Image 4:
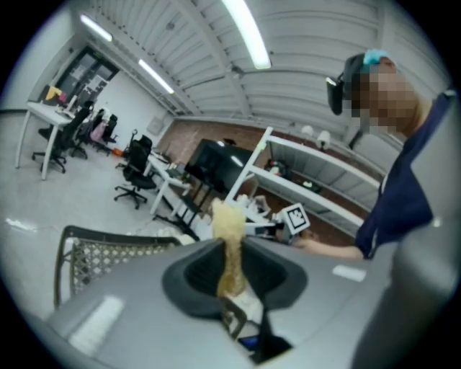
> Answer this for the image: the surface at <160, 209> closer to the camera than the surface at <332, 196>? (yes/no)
No
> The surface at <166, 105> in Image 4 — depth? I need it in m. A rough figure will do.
~3.1 m
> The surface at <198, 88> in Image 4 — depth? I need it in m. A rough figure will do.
~2.1 m
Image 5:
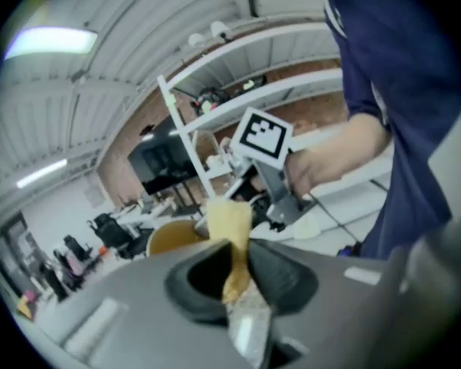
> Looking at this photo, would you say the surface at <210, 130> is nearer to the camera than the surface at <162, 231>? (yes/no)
No
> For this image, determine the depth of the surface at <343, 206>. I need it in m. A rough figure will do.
~0.9 m
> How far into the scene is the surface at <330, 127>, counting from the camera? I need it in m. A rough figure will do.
~1.0 m
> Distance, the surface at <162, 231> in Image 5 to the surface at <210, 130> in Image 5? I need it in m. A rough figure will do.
~1.3 m
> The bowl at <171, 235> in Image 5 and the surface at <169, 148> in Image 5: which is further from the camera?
The surface at <169, 148> in Image 5
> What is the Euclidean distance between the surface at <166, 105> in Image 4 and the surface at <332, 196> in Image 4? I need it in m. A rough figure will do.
~5.3 m
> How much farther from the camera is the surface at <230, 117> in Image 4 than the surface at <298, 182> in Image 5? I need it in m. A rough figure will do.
2.1 m
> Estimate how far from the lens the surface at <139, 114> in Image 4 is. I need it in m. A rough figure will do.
~2.8 m
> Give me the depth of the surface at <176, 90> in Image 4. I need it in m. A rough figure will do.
~2.2 m
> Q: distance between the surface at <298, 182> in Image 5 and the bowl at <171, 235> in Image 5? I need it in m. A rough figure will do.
~0.2 m
